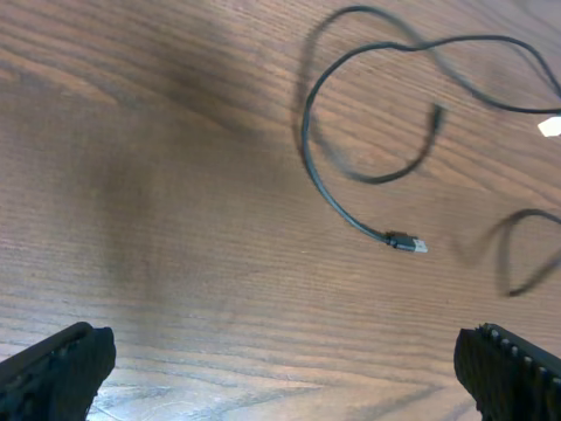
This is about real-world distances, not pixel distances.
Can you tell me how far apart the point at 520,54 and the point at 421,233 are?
0.266 meters

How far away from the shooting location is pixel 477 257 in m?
0.353

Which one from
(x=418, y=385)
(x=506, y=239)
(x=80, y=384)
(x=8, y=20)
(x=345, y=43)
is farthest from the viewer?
(x=506, y=239)

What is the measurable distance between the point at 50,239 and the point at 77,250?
17mm

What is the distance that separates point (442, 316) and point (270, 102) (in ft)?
0.770

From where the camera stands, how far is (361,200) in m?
0.318

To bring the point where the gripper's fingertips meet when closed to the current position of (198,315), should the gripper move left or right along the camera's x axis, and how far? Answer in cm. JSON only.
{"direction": "left", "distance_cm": 5.7}

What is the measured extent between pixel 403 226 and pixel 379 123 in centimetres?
9.4

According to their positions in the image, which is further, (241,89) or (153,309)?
(241,89)

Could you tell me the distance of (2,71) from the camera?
0.241m

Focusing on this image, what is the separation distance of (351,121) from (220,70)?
0.117 metres

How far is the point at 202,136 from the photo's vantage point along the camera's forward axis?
0.917 feet

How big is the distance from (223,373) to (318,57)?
0.262 metres

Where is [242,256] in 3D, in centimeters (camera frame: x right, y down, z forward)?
(-2.7, 3.3, 27.5)

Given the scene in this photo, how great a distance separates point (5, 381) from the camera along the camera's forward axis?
2.58 inches

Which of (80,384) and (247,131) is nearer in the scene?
(80,384)

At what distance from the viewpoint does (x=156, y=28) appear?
0.280 metres

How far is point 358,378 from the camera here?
0.956ft

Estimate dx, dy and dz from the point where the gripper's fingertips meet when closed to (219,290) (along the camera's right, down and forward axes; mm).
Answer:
(-44, 22, 171)

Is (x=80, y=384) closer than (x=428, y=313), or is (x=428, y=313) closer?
(x=80, y=384)

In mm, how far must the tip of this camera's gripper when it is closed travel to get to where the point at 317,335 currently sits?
201

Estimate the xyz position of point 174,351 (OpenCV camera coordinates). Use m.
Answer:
(-0.069, 0.092, 0.250)

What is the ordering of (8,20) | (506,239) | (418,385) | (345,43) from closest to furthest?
(8,20)
(418,385)
(345,43)
(506,239)

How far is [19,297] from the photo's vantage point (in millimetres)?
225

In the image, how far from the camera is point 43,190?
238mm

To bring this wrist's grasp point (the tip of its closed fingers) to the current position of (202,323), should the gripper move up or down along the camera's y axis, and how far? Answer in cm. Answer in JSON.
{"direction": "down", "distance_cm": 4.3}

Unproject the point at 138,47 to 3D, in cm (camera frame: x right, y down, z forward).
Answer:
(-10.2, -11.7, 27.3)
